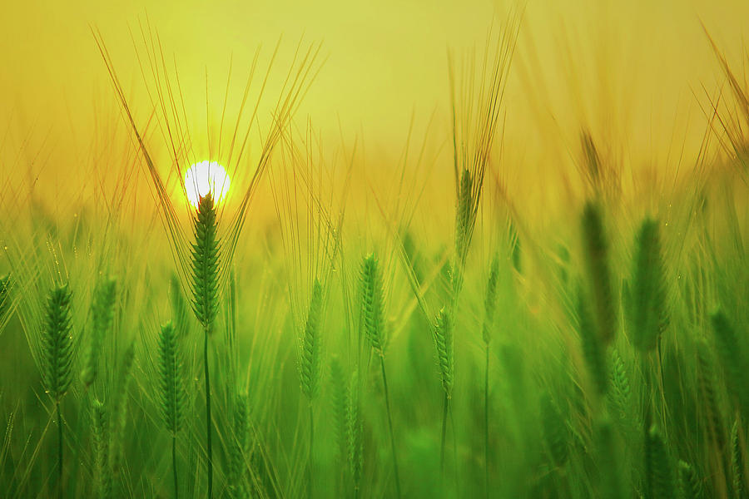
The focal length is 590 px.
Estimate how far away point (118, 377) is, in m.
0.325
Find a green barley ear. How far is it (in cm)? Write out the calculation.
Position in the image: (599, 273)
Opposite edges: (589, 201), (607, 343)
Size in pixels = sqrt((607 - 589)^2 + (343 - 201)^2) = 143 px
Actual size ≈ 6.3 cm
Depth = focal length * actual size / size in pixels = 590 * 6.3 / 143 = 26.0 cm
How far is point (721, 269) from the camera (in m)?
0.388
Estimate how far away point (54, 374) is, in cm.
29.2
